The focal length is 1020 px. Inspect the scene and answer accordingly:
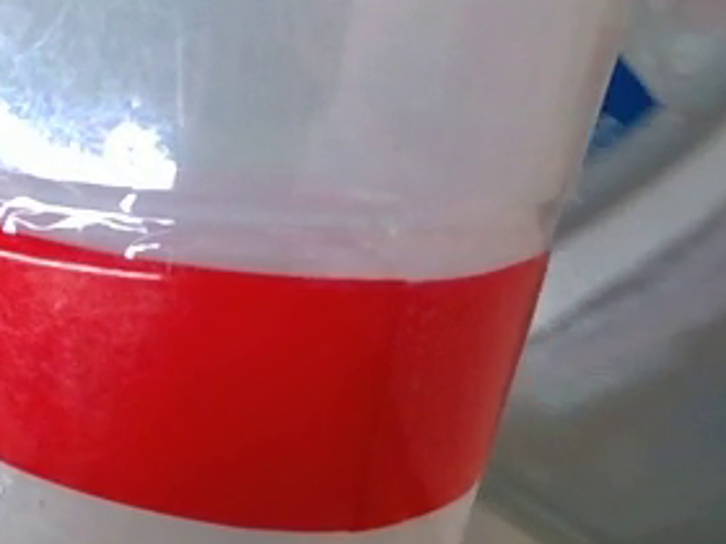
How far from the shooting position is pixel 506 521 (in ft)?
1.543

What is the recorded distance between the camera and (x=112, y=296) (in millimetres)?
54

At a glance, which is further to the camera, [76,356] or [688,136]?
[688,136]

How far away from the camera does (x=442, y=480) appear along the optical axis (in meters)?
0.062

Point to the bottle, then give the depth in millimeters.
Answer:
(257,19), 52 millimeters

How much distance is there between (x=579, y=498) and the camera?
33.5 cm

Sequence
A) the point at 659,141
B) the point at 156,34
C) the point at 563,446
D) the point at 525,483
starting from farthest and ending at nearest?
the point at 525,483 > the point at 563,446 > the point at 659,141 > the point at 156,34

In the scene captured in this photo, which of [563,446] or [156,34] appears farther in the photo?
[563,446]

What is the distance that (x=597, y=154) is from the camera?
0.186 metres

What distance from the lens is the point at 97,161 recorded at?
0.054 meters

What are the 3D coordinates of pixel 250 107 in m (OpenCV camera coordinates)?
(-0.006, -0.009, 0.053)

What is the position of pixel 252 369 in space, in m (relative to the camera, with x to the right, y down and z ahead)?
(-0.006, 0.005, 0.054)

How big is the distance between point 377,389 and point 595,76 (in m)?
0.024

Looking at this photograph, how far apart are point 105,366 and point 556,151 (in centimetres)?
3.0

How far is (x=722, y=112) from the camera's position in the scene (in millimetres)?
185

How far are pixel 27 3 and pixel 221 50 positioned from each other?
0.012m

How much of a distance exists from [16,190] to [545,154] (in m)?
0.031

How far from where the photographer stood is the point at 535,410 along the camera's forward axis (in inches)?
10.31
